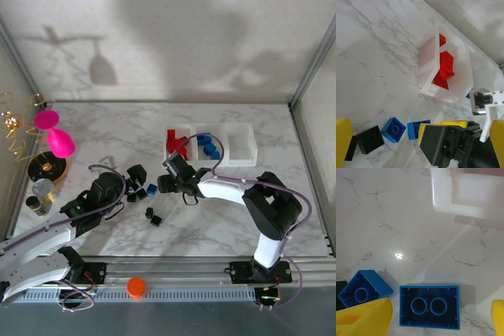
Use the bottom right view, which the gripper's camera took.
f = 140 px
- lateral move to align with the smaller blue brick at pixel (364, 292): Left 7cm.
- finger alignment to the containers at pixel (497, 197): Right 4cm; up 7cm.
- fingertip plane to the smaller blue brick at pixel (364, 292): 3cm.
